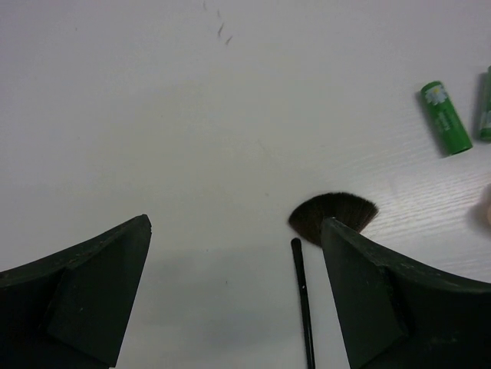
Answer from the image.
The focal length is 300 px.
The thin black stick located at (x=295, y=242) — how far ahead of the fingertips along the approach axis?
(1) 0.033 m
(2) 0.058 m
2
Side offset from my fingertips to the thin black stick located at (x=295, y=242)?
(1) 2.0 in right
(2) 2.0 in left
1
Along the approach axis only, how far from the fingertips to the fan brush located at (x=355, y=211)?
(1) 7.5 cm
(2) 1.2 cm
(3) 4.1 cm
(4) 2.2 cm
1
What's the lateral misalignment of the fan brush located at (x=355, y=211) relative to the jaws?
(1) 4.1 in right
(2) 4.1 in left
1
